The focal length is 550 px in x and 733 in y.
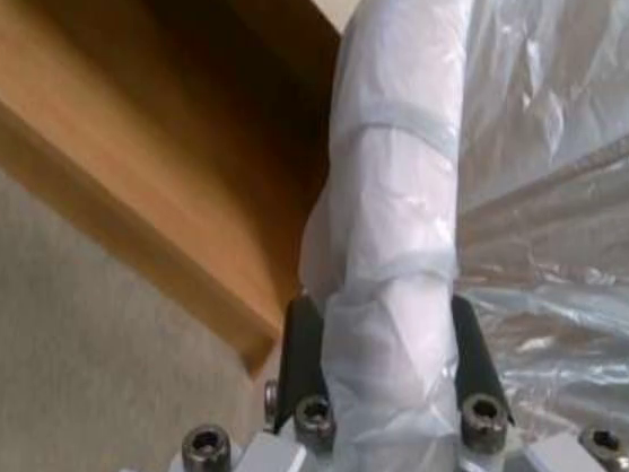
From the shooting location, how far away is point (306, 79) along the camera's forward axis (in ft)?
2.35

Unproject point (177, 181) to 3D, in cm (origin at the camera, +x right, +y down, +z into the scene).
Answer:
(-12.2, -3.6, 49.8)

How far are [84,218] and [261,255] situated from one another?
16.2 centimetres

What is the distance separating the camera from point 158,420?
0.47 metres

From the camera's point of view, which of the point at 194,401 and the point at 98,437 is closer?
the point at 98,437

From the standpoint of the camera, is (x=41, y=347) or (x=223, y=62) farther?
(x=223, y=62)

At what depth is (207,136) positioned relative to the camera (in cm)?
55.0

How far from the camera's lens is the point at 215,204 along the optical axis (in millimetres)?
521

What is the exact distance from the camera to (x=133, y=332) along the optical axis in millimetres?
481

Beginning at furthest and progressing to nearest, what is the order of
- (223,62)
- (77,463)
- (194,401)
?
(223,62) > (194,401) > (77,463)

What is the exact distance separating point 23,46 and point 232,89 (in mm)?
224

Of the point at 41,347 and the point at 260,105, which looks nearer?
the point at 41,347

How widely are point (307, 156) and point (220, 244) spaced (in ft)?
0.63

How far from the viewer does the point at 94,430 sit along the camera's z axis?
425 millimetres

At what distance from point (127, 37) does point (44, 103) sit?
4.68 inches

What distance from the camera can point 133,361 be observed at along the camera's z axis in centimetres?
47.1

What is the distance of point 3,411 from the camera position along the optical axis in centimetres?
38.5

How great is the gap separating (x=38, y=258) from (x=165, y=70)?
0.18 metres

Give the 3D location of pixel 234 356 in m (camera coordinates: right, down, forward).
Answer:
(-0.080, 0.091, 0.550)

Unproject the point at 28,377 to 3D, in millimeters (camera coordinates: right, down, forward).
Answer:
(-212, 79, 406)

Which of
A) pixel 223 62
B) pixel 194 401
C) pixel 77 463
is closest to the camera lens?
pixel 77 463

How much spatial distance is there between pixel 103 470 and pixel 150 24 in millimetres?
322

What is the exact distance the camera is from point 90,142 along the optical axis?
17.49 inches
